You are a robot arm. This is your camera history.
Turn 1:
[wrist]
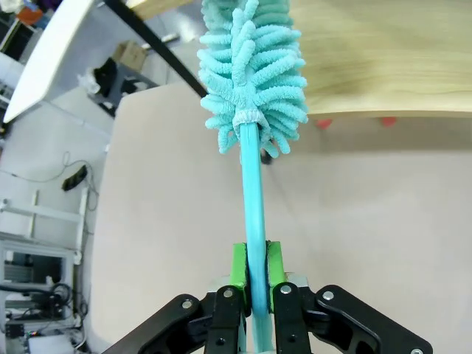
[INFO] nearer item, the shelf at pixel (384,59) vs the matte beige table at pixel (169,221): the shelf
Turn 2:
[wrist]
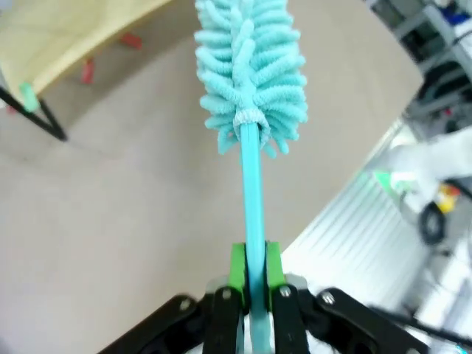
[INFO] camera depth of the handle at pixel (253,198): 0.134 m
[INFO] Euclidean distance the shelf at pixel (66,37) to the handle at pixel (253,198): 0.305 m
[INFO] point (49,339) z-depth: 0.332 m
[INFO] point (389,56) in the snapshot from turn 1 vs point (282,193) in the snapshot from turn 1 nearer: point (389,56) in the snapshot from turn 1
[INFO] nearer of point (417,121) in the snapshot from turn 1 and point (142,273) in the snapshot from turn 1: point (417,121) in the snapshot from turn 1
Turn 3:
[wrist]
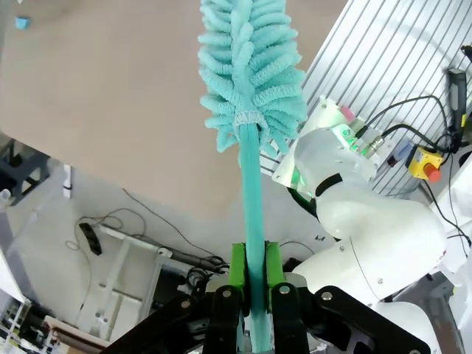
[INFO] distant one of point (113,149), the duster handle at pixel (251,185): point (113,149)
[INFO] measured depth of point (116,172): 0.516 m
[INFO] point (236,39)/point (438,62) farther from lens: point (438,62)
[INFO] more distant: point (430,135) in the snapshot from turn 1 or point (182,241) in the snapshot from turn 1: point (182,241) in the snapshot from turn 1
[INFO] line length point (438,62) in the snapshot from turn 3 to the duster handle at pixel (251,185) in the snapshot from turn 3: 0.645 m
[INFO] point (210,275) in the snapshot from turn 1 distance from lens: 0.433 m
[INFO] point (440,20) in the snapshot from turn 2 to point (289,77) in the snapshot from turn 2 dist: 1.604 m
